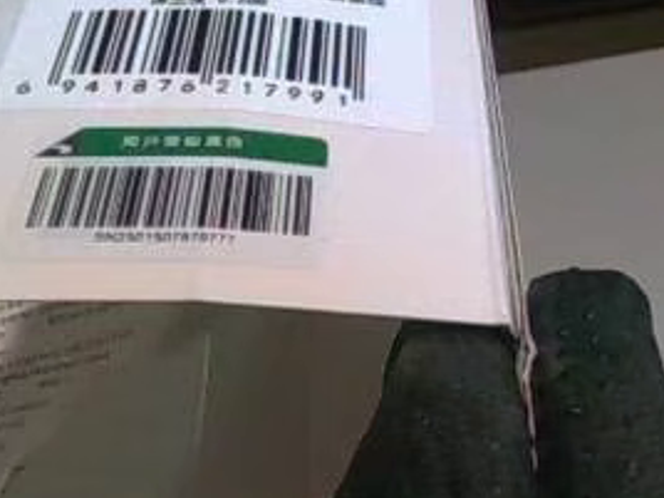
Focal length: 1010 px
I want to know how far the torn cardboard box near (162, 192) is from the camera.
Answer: ~9.8 centimetres.
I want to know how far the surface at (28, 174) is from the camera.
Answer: ~10.0 centimetres.
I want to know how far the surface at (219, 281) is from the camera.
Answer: ~9.2 centimetres.
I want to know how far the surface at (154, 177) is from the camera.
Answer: ~9.9 centimetres.
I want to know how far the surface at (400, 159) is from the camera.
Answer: ~10.3 centimetres.
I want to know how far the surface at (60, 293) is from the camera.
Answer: ~9.3 centimetres.
